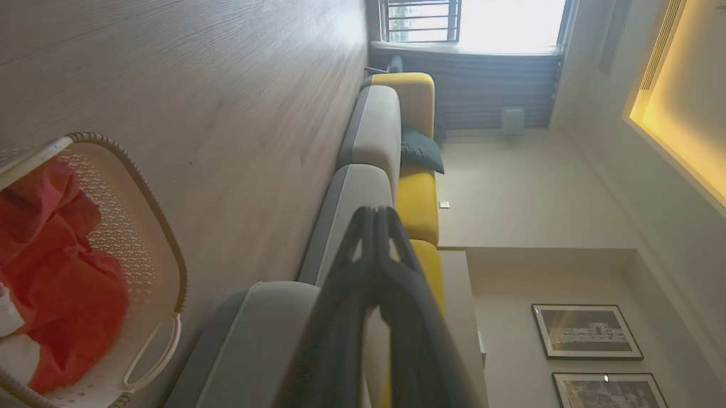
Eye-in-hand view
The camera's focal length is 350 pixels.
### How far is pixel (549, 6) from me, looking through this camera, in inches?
136.2 in

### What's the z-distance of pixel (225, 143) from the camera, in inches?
36.8 in

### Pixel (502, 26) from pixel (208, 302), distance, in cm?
398.6 cm

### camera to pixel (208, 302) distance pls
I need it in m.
0.891 m

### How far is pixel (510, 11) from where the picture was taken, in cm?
352.3 cm

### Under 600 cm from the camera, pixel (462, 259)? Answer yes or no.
yes

